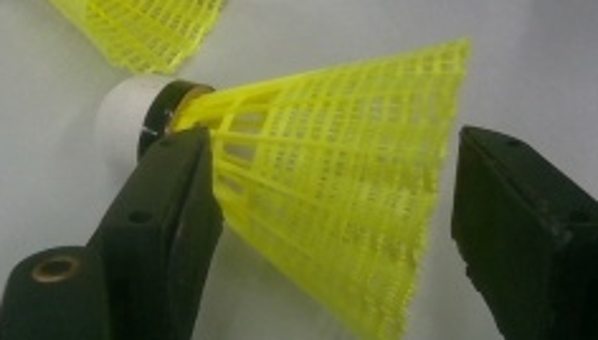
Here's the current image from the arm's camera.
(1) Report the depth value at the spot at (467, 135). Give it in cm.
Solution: I'd estimate 9 centimetres.
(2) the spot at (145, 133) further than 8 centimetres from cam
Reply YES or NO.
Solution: YES
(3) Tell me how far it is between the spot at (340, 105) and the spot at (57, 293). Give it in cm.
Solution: It's about 6 centimetres.
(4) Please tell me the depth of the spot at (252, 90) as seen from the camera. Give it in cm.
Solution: Somewhere near 11 centimetres.
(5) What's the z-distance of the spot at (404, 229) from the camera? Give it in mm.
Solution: 96 millimetres or so.
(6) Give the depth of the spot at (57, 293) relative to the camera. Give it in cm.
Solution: Roughly 6 centimetres from the viewpoint.
